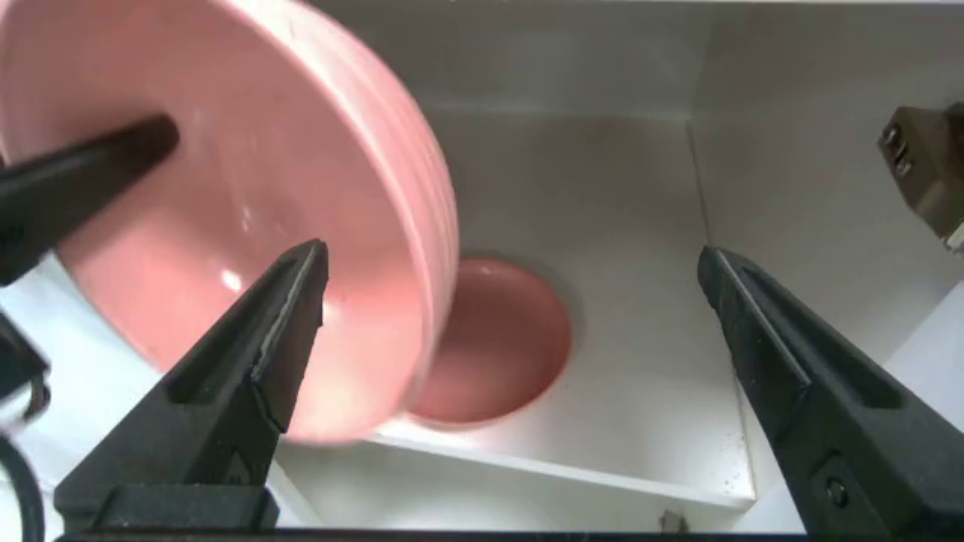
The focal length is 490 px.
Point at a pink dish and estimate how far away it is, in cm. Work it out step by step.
Position in the image: (506, 337)
Edge pixels: (474, 426), (527, 271)
Size in the image = sqrt((527 - 474)^2 + (426 - 271)^2) = 164 px
Actual size ≈ 13.9 cm
Distance from the camera = focal length * actual size / size in the image = 490 * 13.9 / 164 = 41.5 cm
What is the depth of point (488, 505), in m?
0.609
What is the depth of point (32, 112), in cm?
14.7
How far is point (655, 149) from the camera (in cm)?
64.1
